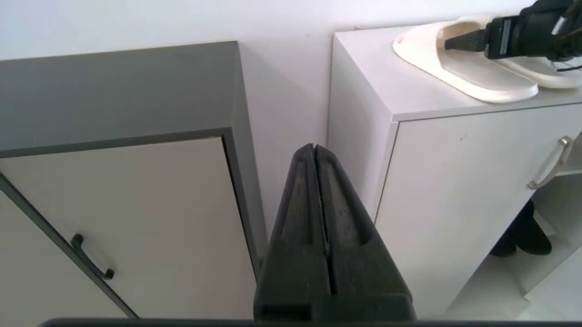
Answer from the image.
[request] What is the distance between the camera and the point at [544, 126]? A rough figure will do.
[reply] around 0.39 meters
[request] What is the distance between the camera and the point at [56, 277]? A rough figure will do.
[reply] around 0.48 meters
[request] What is the distance between the camera and the cupboard at [118, 91]? A rough figure will do.
[reply] around 0.41 meters
[request] What is the distance between the camera and the small dark handle at [92, 259]? A rough figure will do.
[reply] around 0.46 meters
[request] What is the distance between the camera and the silver handle at [548, 163]? A rough figure will do.
[reply] around 0.43 meters
